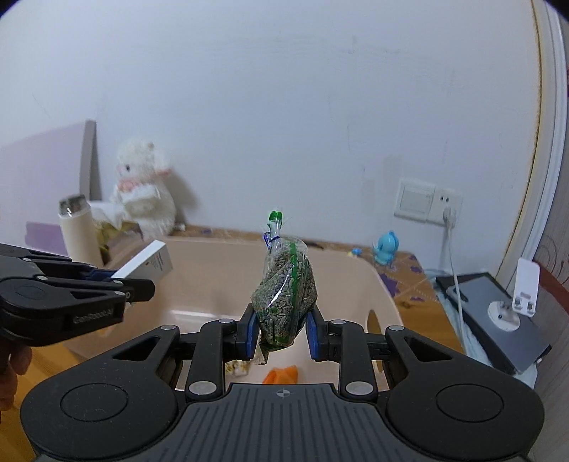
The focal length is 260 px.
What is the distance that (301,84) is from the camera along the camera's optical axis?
474mm

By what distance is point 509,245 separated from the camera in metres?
0.569

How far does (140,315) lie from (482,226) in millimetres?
779

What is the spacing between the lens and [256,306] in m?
0.122

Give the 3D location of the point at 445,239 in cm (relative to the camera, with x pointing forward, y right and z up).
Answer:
(59.5, 42.1, 2.8)

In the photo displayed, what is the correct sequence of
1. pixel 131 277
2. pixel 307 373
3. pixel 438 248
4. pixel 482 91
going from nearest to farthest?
1. pixel 131 277
2. pixel 307 373
3. pixel 482 91
4. pixel 438 248

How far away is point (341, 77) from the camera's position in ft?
1.497

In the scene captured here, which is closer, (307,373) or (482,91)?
(307,373)

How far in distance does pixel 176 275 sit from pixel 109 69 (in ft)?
2.006

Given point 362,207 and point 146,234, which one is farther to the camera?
point 362,207

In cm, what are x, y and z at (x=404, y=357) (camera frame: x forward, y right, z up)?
(6.9, 3.6, -3.2)

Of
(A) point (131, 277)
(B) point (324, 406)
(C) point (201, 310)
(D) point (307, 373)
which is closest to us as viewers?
(B) point (324, 406)

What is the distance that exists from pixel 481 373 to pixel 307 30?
0.611 m

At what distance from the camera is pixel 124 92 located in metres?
0.500

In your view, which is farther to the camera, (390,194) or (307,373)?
(390,194)

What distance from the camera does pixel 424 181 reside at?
53.6cm

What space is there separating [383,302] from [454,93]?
522 millimetres

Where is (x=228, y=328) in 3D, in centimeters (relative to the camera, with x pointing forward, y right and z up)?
(9.7, -2.0, -3.0)

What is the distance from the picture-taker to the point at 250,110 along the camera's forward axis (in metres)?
0.512

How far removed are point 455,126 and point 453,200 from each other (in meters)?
0.180

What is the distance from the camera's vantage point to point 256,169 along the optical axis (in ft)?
1.885

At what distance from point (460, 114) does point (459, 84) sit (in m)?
0.073

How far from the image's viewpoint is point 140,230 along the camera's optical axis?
51.1 centimetres
